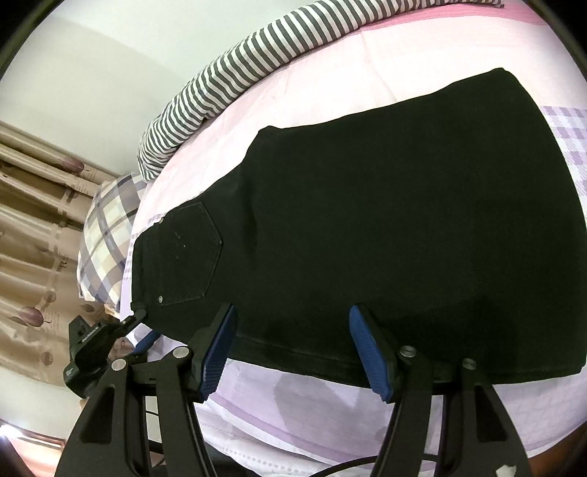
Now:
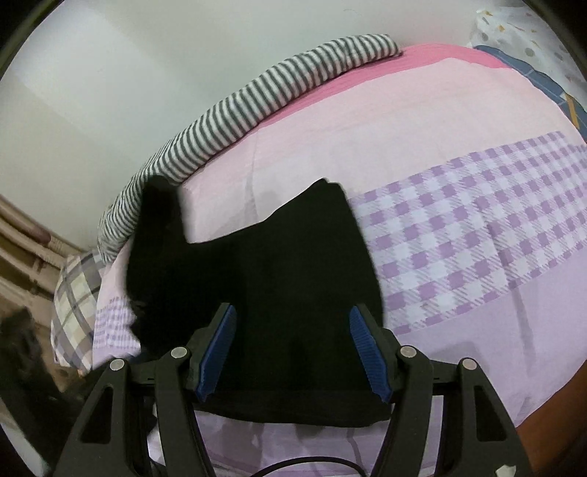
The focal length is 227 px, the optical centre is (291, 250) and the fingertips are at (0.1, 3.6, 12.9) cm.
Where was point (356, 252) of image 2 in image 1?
[548, 159]
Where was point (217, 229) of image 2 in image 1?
[326, 113]
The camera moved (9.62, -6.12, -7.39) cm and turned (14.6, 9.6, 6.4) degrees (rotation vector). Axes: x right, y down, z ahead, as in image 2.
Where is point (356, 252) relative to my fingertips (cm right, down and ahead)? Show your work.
In image 1: (548, 159)
Lens distortion: too large to triangulate
Estimated depth ≈ 18.5 cm
Right of the camera ≈ 5.5 cm
Down from the camera ≈ 0.2 cm
Offset = (right, down, depth) - fingertips = (5.5, 0.2, 18.5) - (0.1, 3.6, 12.9) = (5.4, -3.4, 5.6) cm
Is that point where the fingertips would close? no
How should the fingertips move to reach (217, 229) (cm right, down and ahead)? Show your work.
In image 1: (326, 113)
Lens distortion: too large to triangulate
Estimated depth ≈ 32.0 cm
Right of the camera ≈ -10.9 cm
Down from the camera ≈ -3.1 cm
Offset = (right, down, depth) - fingertips = (-10.9, -3.1, 32.0) - (0.1, 3.6, 12.9) = (-11.0, -6.7, 19.1) cm
Is that point where the fingertips would close? no
